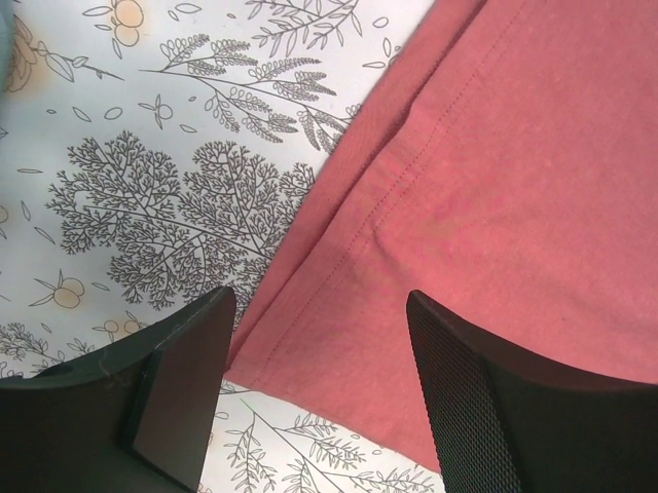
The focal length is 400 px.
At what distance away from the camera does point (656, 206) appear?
194 mm

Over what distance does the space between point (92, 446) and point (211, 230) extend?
12.1 cm

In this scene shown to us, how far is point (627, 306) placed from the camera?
20.9 cm

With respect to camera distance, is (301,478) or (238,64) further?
(301,478)

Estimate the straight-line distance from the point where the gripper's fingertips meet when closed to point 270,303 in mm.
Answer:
45

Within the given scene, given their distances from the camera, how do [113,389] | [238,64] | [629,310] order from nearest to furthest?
1. [113,389]
2. [238,64]
3. [629,310]

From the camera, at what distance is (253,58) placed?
0.159 meters

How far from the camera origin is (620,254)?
20.0 cm

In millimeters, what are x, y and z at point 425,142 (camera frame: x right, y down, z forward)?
(45, -46, 172)

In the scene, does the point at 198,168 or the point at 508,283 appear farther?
the point at 508,283

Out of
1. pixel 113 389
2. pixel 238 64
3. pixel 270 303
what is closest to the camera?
pixel 113 389

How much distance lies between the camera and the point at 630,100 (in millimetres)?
178

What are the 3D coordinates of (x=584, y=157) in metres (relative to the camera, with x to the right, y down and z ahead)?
(0.121, -0.043, 0.184)

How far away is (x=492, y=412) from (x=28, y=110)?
18.8 cm

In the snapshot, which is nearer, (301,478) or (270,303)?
(270,303)

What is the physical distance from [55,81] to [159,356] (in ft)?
0.431

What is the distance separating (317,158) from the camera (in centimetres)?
17.2

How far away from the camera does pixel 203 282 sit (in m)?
0.182

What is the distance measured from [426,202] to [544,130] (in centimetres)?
6.1

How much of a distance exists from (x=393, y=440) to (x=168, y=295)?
14.0 cm

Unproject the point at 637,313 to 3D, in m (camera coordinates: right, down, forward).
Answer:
(0.168, 0.034, 0.211)

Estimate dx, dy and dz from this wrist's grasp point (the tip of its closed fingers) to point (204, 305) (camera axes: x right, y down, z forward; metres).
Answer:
(-0.034, -0.001, -0.027)

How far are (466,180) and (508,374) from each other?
0.411 ft

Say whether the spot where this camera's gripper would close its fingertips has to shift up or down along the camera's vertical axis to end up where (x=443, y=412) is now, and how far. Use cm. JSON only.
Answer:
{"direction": "down", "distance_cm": 2.4}

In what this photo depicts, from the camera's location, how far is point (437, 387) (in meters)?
0.108

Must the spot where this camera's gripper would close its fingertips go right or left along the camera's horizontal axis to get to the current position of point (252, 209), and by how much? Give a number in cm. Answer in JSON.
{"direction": "left", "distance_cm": 2.8}

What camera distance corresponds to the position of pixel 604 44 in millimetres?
170
